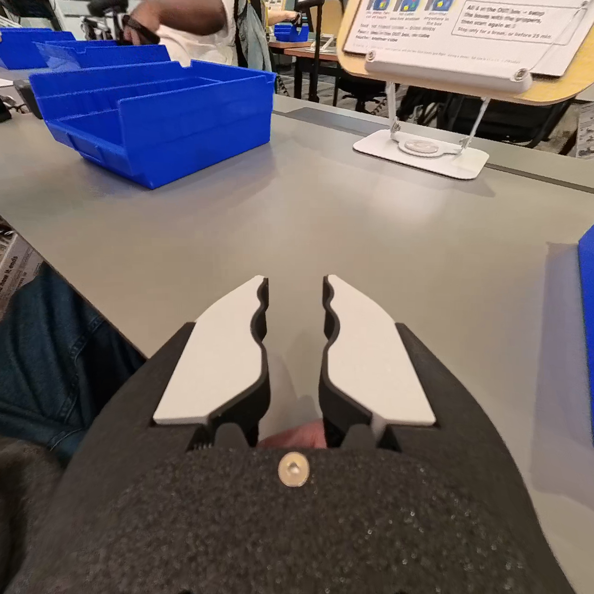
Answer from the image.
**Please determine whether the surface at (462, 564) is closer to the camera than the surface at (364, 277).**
Yep.

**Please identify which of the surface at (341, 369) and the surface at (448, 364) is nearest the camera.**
The surface at (341, 369).

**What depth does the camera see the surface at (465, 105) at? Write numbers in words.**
One thousand three hundred ninety-four millimetres.

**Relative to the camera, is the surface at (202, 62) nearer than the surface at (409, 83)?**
Nope.

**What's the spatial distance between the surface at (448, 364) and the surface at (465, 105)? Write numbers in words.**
One thousand eight hundred forty-four millimetres.

